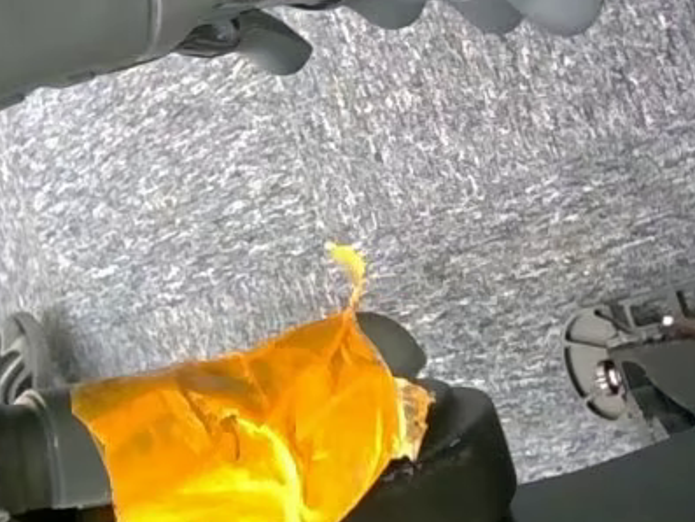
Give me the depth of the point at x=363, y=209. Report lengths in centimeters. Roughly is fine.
68 cm, roughly.

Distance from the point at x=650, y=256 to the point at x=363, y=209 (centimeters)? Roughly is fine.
It comes to 26 cm.

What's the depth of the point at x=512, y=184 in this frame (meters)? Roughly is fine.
That's 0.60 m.

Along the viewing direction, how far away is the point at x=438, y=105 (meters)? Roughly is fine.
Somewhere near 0.63 m.

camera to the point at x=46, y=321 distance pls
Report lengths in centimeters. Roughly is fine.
Somewhere near 96 cm.

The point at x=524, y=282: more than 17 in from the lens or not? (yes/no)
Yes.

